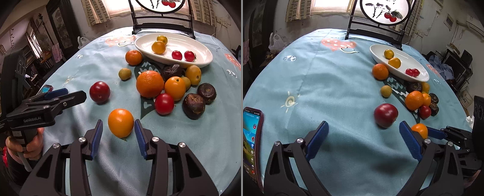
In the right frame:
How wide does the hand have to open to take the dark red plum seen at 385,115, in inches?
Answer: About 1.4 inches across.
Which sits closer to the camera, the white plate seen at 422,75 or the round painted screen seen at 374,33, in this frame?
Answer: The white plate is closest.
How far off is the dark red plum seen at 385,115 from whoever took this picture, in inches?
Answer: Looks like 5.2 inches.
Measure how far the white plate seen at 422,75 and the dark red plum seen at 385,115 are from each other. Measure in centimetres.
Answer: Close to 29.8 centimetres.
